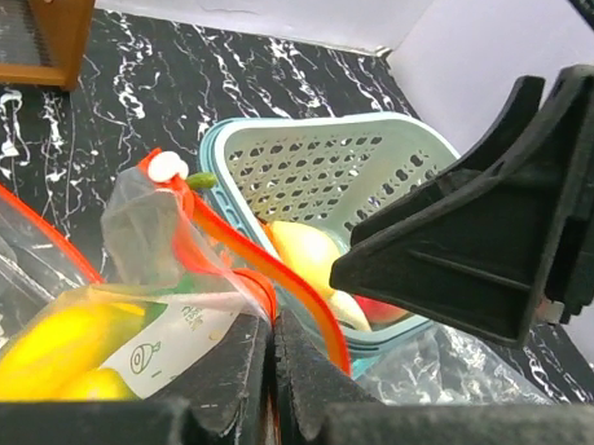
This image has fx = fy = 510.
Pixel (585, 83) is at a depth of 16.9 cm.
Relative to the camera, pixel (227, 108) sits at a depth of 67.4 cm.
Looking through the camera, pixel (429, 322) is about 34.9 cm away.
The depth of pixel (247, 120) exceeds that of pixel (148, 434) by 35.4 cm.
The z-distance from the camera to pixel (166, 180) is 20.3 cm.
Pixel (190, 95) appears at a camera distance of 65.2 cm.
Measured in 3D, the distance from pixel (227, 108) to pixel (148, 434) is 66.7 cm.
